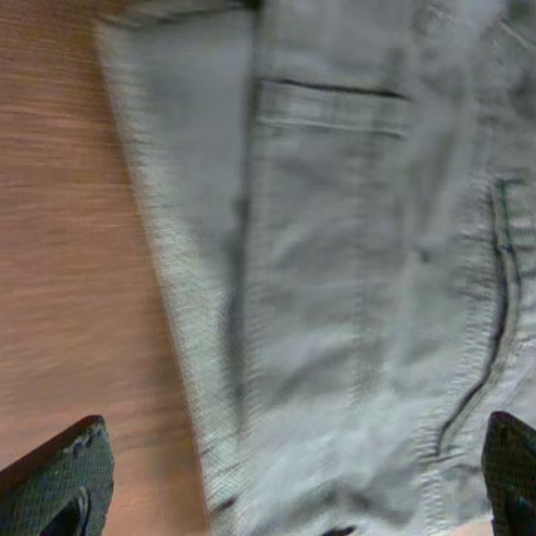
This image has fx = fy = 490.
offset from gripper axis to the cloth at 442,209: Right by 5.8 cm, up by 0.7 cm
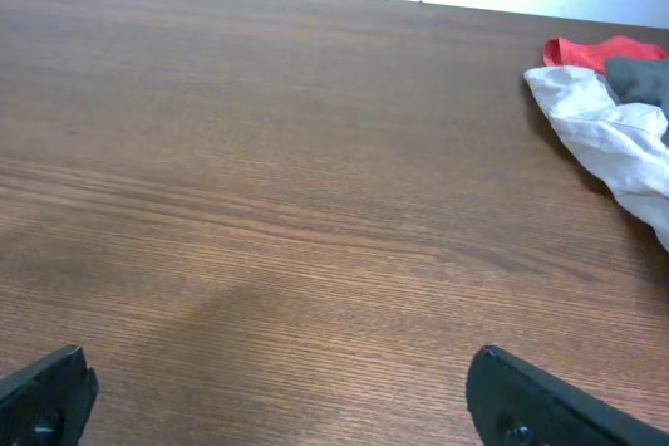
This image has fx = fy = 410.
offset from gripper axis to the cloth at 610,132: Right by 25.1 cm, up by 0.3 cm
